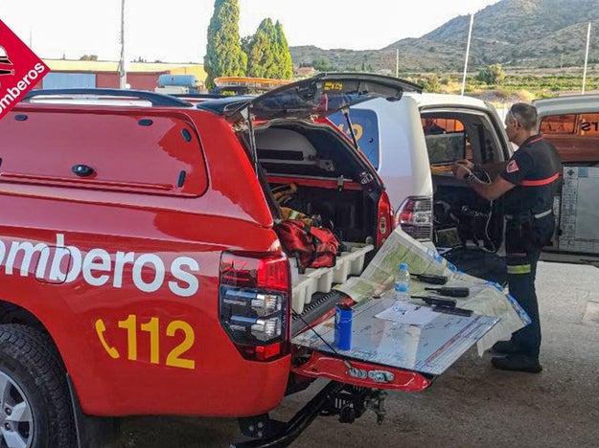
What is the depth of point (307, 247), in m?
3.662
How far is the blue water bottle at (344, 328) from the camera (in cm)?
319.3
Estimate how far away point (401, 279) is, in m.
4.145
